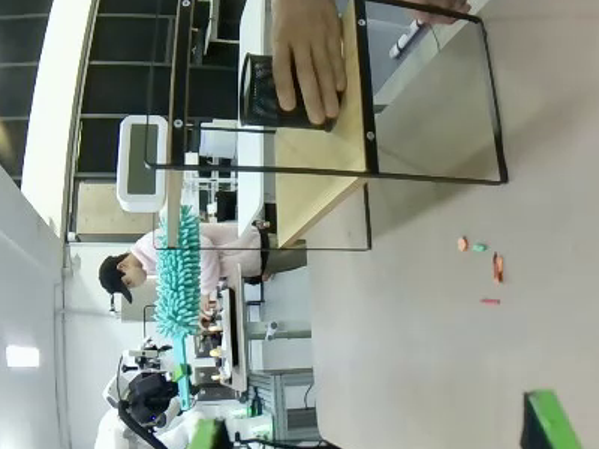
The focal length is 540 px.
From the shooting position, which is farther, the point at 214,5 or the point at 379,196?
the point at 214,5

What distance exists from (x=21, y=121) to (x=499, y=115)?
5683mm

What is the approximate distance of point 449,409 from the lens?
0.640 metres

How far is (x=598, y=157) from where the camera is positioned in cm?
40.4

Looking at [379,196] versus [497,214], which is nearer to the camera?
[497,214]

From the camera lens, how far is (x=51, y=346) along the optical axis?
5.163 meters

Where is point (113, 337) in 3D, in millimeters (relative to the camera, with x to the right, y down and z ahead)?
(-2124, 1243, 5762)

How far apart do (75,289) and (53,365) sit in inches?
36.96

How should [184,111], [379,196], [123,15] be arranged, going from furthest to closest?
1. [123,15]
2. [379,196]
3. [184,111]

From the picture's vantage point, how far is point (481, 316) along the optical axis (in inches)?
22.90

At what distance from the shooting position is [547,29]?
1.523 feet

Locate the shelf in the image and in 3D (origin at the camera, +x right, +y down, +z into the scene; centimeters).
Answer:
(348, 156), at (4.9, -6.9, 54.3)

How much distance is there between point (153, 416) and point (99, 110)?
539.0 cm

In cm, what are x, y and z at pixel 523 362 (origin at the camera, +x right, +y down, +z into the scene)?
(22.5, 14.0, 50.0)

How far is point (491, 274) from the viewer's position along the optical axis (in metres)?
0.562

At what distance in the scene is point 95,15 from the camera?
5.672m

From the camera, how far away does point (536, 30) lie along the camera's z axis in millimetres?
481

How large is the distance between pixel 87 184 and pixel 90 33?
1.718 m
